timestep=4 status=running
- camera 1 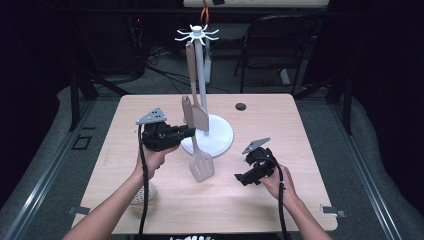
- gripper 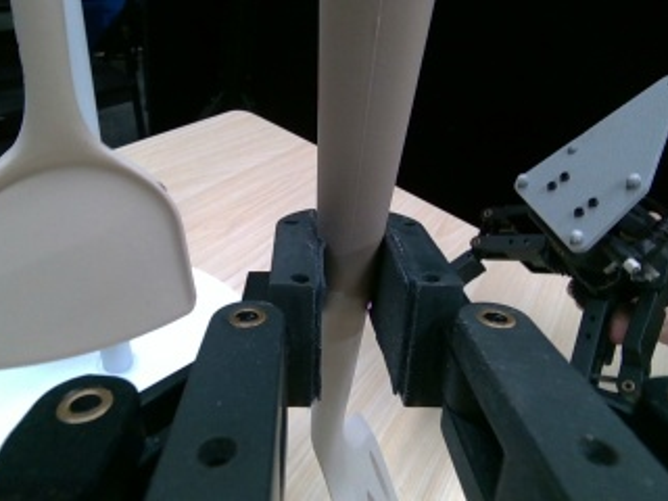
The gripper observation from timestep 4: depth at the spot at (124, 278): 8 in
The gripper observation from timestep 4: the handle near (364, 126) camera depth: 3 in
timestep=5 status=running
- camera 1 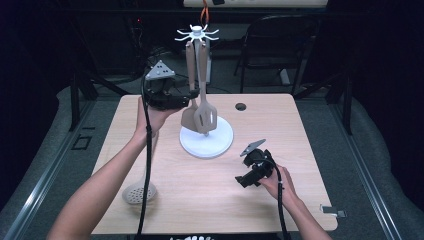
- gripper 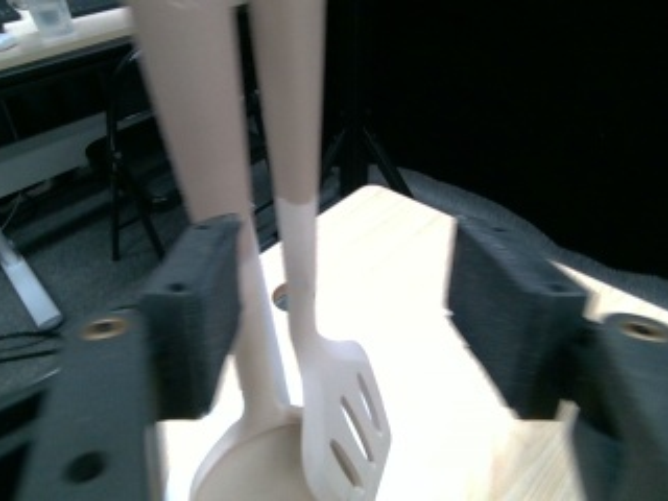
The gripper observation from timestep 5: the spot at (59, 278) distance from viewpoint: 58 in
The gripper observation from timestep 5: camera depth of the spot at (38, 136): 57 in
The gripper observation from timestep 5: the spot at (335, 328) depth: 19 in
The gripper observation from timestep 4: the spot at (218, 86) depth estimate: 61 in
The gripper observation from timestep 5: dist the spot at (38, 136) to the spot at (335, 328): 57 in
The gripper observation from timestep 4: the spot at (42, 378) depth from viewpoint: 11 in
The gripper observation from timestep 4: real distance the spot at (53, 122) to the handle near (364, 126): 5 in
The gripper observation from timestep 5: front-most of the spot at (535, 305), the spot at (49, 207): the spot at (535, 305)
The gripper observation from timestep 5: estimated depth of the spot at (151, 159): 47 in
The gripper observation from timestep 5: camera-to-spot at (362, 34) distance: 54 in
